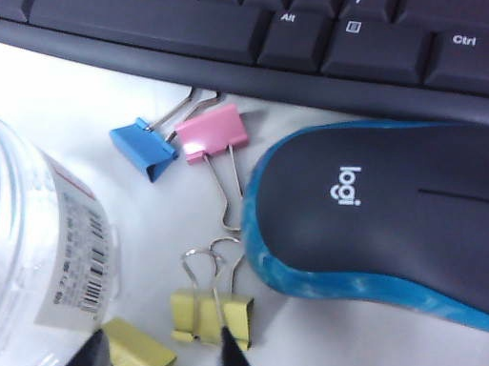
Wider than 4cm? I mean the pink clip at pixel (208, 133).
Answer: Nope.
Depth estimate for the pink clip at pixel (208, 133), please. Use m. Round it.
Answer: 0.17
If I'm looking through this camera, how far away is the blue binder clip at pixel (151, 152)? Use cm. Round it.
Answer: 17
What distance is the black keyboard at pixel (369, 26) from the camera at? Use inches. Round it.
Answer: 6
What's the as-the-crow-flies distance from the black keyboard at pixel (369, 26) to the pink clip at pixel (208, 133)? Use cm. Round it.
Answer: 7
